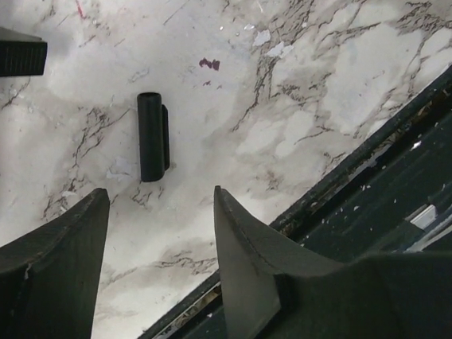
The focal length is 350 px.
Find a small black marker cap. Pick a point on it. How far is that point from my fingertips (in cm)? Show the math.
Where the fingertips would meet: pixel (159, 195), depth ≈ 14.9 cm
Small black marker cap: pixel (153, 136), depth ≈ 15.8 cm
Forward = object depth - fingertip depth = 15.8 - 14.9 = 0.9 cm
Right of the fingertips ≈ -0.3 cm
Down from the fingertips ≈ -2.6 cm
Straight-line distance = sqrt(forward^2 + right^2 + down^2) = sqrt(0.9^2 + (-0.3)^2 + (-2.6)^2) = 2.8 cm
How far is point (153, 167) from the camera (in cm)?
16.2
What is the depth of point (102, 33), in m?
0.146
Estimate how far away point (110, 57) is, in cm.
15.0
